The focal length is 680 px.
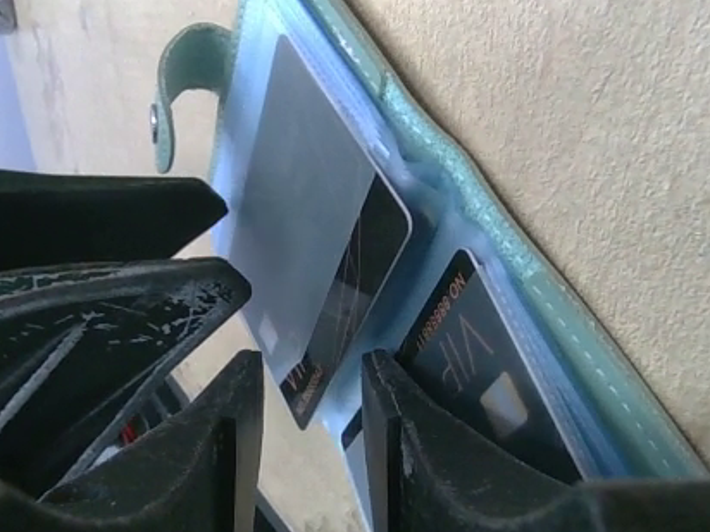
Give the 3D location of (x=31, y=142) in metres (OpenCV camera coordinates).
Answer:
(-0.304, -0.117, 0.623)

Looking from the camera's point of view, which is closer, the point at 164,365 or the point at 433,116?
the point at 433,116

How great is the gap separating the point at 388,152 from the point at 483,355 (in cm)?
3.8

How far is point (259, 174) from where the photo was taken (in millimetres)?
164

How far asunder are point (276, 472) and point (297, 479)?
20mm

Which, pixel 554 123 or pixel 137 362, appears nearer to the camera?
pixel 554 123

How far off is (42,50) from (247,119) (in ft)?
1.148

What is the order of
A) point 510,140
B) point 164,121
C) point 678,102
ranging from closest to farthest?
1. point 678,102
2. point 510,140
3. point 164,121

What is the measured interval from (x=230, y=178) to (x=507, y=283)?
0.323 feet

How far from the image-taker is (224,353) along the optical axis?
0.266 meters

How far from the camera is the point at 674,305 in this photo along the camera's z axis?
0.089 metres

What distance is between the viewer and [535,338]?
0.340ft

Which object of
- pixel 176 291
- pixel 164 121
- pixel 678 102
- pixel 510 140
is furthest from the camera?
pixel 164 121

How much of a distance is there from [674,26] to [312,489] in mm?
181

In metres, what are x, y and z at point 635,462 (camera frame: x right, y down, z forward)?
(0.039, 0.027, 0.095)

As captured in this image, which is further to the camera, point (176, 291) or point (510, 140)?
point (176, 291)

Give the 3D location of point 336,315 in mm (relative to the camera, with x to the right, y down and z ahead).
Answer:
(-4, 11, 147)

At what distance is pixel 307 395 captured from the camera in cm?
17.0

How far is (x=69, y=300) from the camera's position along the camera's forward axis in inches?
5.32

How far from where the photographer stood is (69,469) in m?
0.151

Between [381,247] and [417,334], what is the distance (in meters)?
0.018

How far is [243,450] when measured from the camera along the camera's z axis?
104 mm

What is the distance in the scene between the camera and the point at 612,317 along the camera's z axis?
0.098 m
